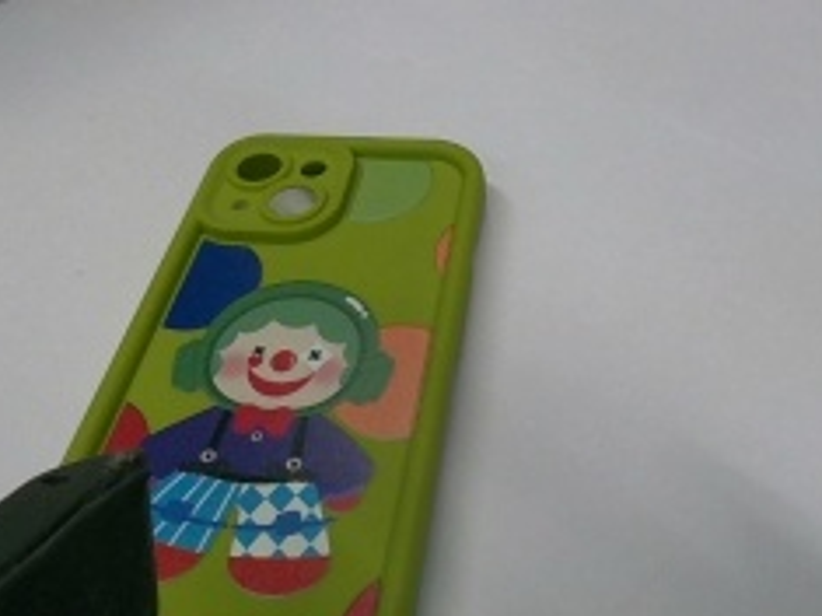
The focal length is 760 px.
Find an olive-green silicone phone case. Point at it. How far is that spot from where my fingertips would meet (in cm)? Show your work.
Where the fingertips would meet: pixel (496, 464), depth ≈ 11.2 cm
Olive-green silicone phone case: pixel (274, 390), depth ≈ 16.1 cm
Ahead = object depth - fingertip depth = 16.1 - 11.2 = 4.9 cm
Right of the fingertips ≈ -4.3 cm
Down from the fingertips ≈ -1.3 cm
Straight-line distance = √(ahead² + right² + down²) = √(4.9² + (-4.3)² + (-1.3)²) = 6.6 cm
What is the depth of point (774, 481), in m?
0.152
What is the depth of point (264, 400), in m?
0.160
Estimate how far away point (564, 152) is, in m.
0.218
